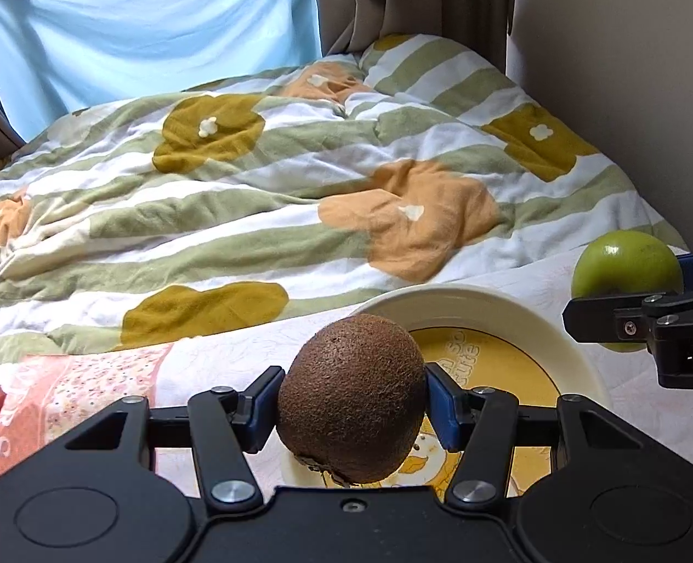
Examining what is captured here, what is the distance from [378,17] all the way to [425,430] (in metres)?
1.089

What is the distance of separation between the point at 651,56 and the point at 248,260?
972 millimetres

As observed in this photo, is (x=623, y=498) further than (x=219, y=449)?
No

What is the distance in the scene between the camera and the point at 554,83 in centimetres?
100.6

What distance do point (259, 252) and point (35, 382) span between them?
0.374 m

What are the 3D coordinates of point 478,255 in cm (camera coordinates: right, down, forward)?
(20.0, -4.0, 59.6)

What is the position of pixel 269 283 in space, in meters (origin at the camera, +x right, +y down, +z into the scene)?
(-0.108, 0.003, 0.566)

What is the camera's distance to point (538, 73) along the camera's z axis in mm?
1058

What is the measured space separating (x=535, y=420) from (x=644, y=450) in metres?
0.032

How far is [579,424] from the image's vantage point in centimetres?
7.9

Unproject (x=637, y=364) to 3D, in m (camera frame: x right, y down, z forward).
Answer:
(0.230, 0.066, 0.258)

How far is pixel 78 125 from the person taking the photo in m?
0.912

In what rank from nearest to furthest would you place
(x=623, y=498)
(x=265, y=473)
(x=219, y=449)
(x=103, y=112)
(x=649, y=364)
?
(x=623, y=498), (x=219, y=449), (x=265, y=473), (x=649, y=364), (x=103, y=112)

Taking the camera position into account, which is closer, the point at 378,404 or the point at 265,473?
the point at 378,404

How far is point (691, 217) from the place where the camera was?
2.204 ft

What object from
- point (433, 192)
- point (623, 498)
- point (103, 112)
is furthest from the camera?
point (103, 112)

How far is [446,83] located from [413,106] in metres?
0.201

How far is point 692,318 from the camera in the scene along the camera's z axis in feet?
0.271

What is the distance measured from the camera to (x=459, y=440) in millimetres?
103

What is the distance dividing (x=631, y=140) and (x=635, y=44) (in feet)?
0.815

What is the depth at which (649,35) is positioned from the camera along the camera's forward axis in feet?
1.993

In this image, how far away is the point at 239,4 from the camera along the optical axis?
3.551 ft

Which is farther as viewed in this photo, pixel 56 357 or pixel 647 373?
pixel 56 357
